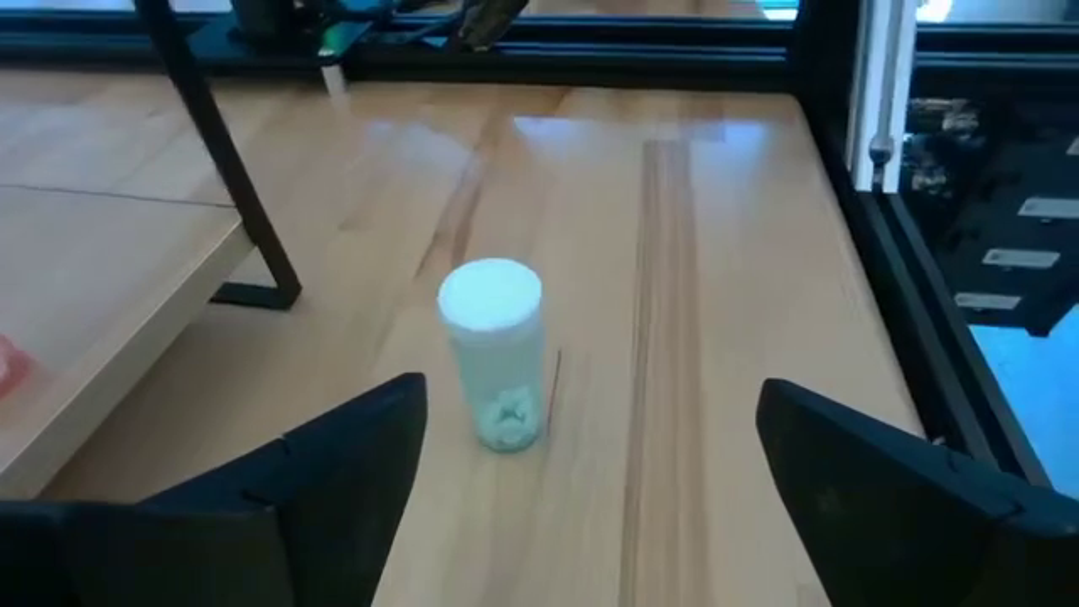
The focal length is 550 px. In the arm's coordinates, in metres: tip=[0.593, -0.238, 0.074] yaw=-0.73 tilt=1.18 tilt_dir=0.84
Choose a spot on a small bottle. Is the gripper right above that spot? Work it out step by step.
Small bottle: at (493, 289)
Where the gripper would land: (580, 547)
Gap right in the image ≈ -0.023 m
Gap up in the image ≈ 0.040 m
Image right, in the arm's axes = (cos(yaw), sin(yaw)) = (cos(-0.73), sin(-0.73)) = (0.745, -0.667)
Image up, in the arm's axes = (-sin(yaw), cos(yaw)) = (0.667, 0.745)
Move = gap right × image right + gap up × image up = -0.023 × (0.745, -0.667) + 0.040 × (0.667, 0.745) = (0.010, 0.045) m
New position = tip + move = (0.593, -0.238) + (0.010, 0.045) = (0.603, -0.193) m
Distance to move = √(0.010² + 0.045²) = 0.046 m
Lined up (within 0.02 m)? 0.046 ≥ 0.02, so no
